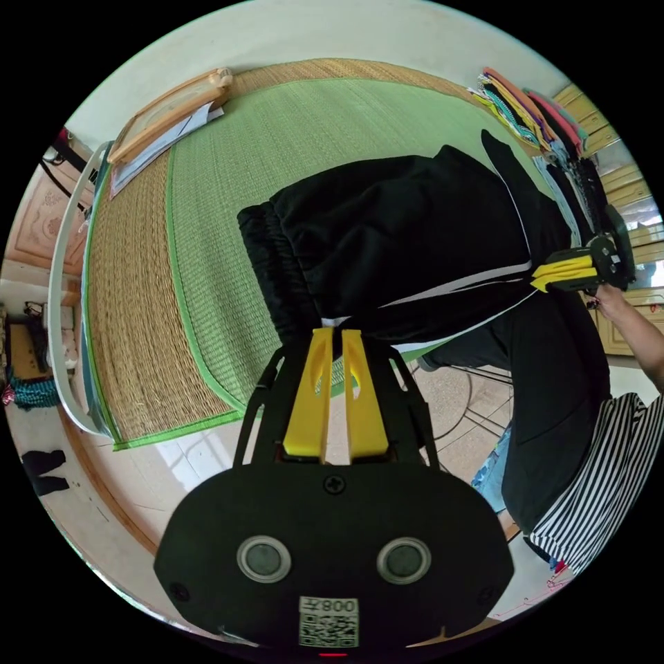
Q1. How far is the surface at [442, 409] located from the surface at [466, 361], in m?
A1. Estimated: 0.527 m.

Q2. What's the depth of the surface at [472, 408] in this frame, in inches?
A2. Estimated at 36.4 in.

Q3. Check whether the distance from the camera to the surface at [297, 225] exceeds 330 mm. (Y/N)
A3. N.

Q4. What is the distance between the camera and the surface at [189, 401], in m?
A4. Roughly 0.236 m from the viewpoint.

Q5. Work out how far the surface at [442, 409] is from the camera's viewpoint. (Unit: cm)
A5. Depth: 89.2 cm.

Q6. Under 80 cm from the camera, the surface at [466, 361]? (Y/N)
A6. Y.

